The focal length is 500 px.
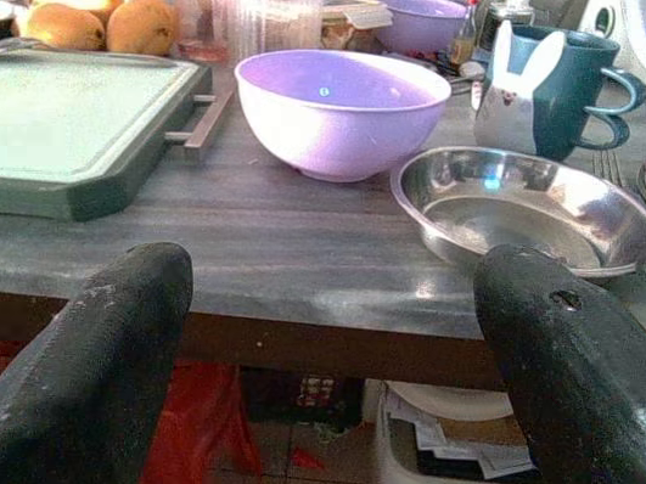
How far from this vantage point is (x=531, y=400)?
3.09 inches

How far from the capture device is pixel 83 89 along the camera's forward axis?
393mm

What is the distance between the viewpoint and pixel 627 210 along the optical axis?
0.281 m

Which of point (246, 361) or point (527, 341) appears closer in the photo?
point (527, 341)

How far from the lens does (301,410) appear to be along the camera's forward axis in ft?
3.093

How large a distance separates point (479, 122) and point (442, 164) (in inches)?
3.47

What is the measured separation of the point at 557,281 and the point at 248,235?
0.677ft

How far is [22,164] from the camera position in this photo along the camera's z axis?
26.9 centimetres

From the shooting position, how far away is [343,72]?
38.4cm

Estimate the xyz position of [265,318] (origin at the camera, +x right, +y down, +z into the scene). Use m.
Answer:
(-0.028, 0.037, 0.237)

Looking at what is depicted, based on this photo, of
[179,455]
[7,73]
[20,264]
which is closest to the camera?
[20,264]

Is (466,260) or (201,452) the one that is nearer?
(466,260)

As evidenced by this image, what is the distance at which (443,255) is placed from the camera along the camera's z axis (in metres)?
0.252

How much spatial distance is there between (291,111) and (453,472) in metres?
0.605

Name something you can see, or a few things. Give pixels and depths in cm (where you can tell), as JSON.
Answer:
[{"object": "mug", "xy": [545, 89], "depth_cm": 32.9}, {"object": "empty purple bowl", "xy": [338, 106]}]

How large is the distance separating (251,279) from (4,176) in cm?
14.7

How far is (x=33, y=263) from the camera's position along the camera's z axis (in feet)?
0.765

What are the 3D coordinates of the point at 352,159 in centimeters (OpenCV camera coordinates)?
(1.8, -5.0, 29.6)
